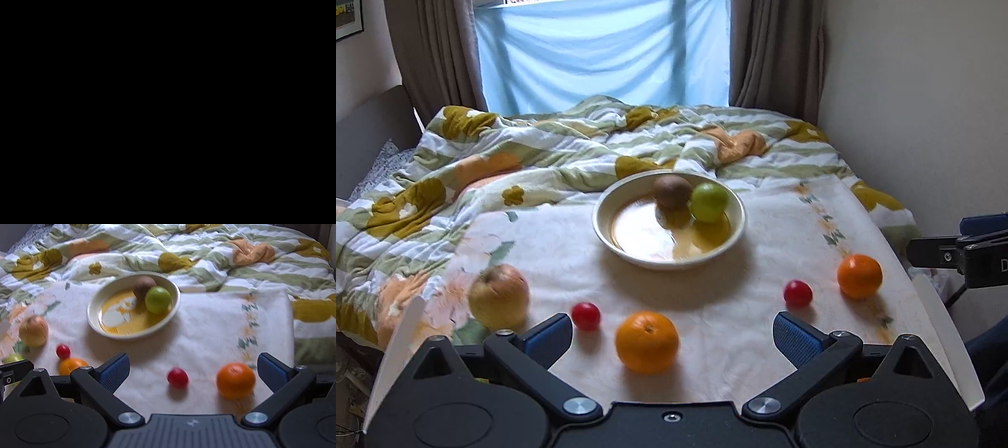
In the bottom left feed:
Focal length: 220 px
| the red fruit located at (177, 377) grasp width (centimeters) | 3.5 |
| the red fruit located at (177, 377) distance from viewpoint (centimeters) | 30.7 |
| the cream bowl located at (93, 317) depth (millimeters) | 405 |
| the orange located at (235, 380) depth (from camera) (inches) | 10.9 |
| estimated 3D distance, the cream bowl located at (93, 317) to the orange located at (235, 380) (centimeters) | 29.9 |
